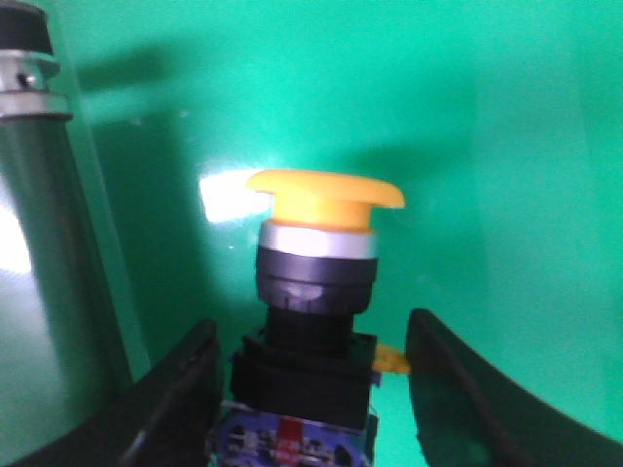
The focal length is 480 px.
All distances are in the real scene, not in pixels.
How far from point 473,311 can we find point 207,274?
0.099 metres

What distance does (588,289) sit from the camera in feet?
0.580

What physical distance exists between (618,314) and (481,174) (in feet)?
0.239

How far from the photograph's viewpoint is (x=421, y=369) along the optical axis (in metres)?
0.102

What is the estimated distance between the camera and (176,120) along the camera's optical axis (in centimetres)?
17.3

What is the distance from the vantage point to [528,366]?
0.180m

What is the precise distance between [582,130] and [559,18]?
1.56 inches

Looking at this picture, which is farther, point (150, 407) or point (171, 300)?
point (171, 300)

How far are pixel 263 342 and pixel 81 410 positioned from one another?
0.167 feet

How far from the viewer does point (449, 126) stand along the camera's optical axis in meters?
0.172

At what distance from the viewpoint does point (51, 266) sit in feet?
0.365

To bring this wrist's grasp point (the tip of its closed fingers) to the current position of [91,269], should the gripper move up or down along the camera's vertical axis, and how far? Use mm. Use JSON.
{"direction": "up", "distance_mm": 21}

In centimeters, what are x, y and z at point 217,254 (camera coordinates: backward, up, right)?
(-17.7, -1.2, -3.3)

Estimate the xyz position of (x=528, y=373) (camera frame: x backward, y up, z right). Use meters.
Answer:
(-0.181, -0.056, 0.082)

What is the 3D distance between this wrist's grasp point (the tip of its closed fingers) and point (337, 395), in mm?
23

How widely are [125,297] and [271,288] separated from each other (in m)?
0.101

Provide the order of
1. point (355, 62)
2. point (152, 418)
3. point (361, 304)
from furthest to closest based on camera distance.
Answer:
point (355, 62) → point (361, 304) → point (152, 418)

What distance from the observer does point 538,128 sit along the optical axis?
171mm

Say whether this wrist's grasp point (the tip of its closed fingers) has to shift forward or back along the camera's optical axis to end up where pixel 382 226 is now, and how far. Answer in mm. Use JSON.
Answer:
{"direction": "forward", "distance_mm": 58}

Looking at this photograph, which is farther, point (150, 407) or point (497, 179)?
point (497, 179)

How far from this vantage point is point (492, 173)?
173 mm

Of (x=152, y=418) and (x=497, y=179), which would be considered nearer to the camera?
(x=152, y=418)

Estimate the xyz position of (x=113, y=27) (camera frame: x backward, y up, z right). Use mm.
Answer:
(-169, 68, -68)

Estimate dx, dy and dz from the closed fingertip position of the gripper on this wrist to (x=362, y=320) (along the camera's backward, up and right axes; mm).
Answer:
(-62, -5, 17)

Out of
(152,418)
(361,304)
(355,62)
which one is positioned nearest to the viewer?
(152,418)

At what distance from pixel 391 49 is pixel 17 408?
154 mm

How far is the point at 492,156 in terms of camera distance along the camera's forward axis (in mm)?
172
